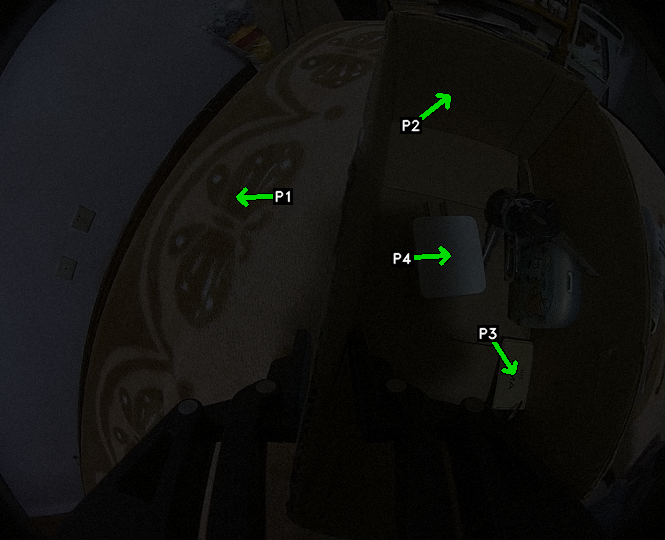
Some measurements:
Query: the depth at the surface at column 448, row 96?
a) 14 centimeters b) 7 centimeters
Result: a)
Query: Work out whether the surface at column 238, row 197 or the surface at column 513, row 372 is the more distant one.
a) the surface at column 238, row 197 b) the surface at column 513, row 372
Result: a)
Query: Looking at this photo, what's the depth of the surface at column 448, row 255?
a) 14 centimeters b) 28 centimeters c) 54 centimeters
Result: a)
